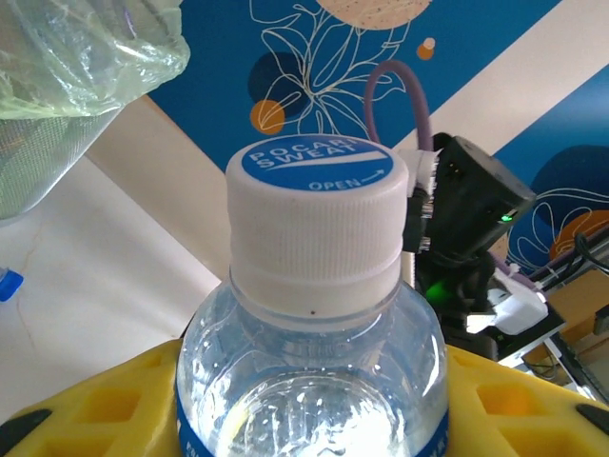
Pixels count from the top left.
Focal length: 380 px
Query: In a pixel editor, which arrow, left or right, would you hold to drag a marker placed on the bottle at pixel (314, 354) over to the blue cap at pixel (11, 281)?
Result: left
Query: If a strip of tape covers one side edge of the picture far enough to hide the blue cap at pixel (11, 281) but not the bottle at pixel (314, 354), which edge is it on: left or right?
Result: left
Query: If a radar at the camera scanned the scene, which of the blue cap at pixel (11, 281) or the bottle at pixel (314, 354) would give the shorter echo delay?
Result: the bottle
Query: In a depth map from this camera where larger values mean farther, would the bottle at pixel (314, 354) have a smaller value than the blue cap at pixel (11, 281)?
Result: yes
